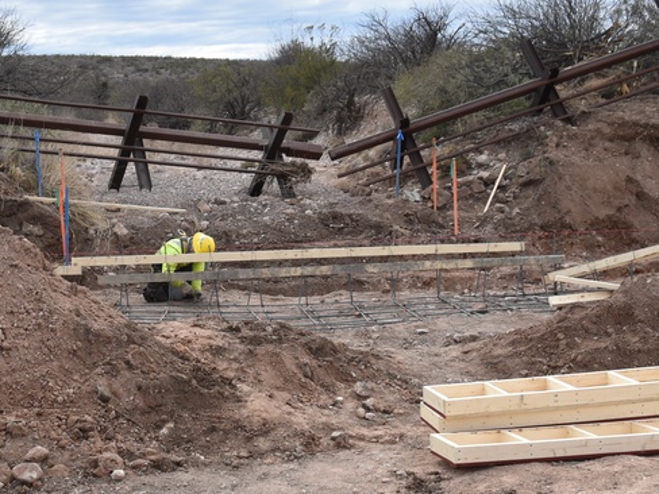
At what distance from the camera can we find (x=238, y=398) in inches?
333

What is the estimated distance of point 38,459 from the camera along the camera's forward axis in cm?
704

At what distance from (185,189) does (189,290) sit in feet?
16.5

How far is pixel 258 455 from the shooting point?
7742mm

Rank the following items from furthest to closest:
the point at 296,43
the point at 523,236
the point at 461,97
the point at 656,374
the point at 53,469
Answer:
the point at 296,43, the point at 461,97, the point at 523,236, the point at 656,374, the point at 53,469

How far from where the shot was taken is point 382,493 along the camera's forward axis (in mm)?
7025

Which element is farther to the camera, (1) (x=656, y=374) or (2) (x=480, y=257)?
(2) (x=480, y=257)

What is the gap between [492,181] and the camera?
706 inches

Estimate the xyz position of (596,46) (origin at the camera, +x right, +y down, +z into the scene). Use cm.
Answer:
(498, -377, 2103)

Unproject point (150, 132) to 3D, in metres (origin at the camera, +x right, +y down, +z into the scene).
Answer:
(-2.81, -1.80, 16.61)

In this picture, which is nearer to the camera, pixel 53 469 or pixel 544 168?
pixel 53 469

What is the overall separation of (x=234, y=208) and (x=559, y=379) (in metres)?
8.99

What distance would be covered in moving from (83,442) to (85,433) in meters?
0.09

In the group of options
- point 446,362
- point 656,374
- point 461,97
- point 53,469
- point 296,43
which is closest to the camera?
point 53,469

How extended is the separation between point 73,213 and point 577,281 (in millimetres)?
6794

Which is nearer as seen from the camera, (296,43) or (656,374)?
(656,374)

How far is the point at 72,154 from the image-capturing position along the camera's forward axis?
15711mm

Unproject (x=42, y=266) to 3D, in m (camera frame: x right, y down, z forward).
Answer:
(-2.49, 0.17, 9.03)

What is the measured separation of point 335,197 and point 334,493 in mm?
10772

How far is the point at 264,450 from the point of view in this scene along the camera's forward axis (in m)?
7.81

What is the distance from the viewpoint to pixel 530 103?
19.3m

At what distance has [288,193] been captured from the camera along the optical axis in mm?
17353

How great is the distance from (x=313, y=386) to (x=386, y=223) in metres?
7.57
